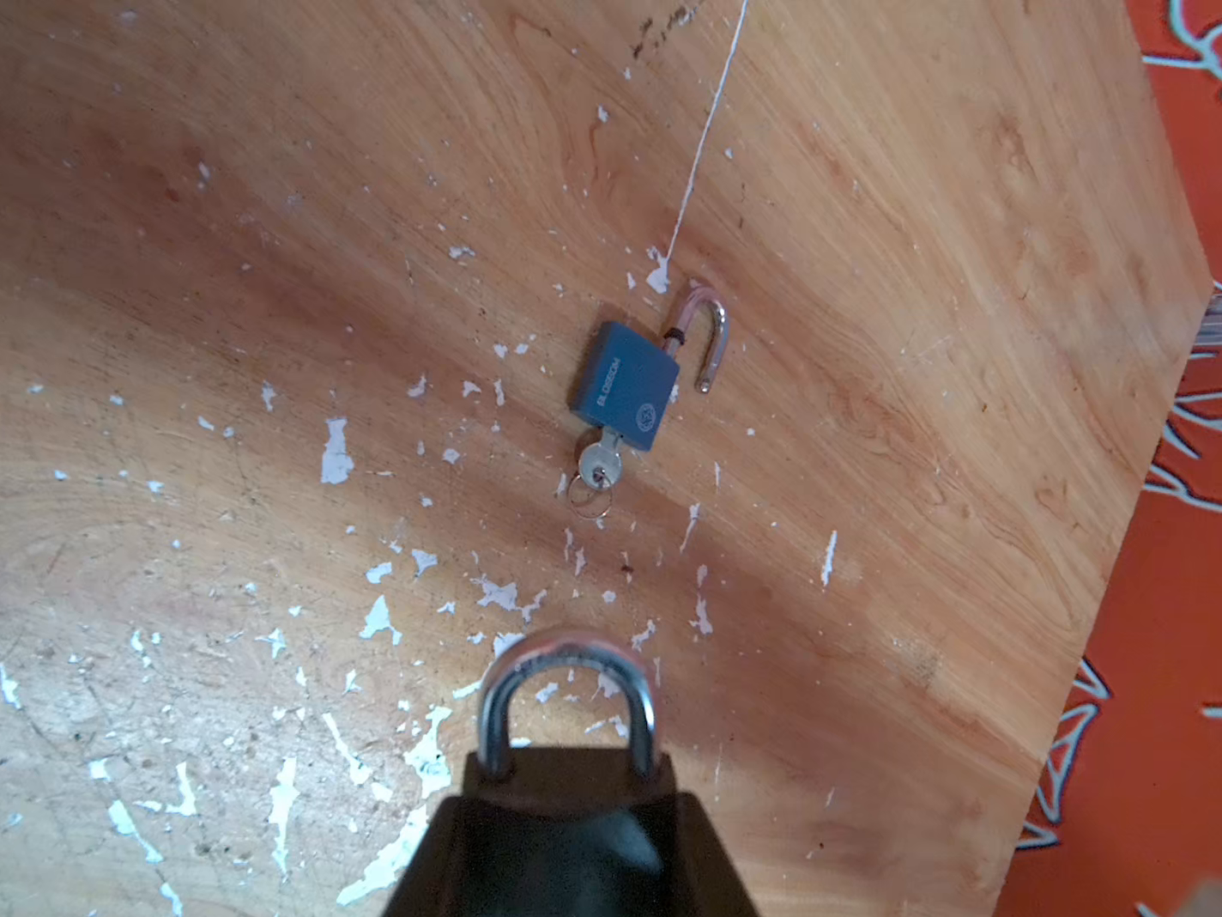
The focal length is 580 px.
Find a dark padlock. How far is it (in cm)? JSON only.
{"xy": [569, 839], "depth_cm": 8.1}
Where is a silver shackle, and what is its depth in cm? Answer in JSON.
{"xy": [603, 649], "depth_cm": 8.4}
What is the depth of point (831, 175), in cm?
27.4
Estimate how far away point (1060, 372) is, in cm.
41.5
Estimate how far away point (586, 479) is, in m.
0.223
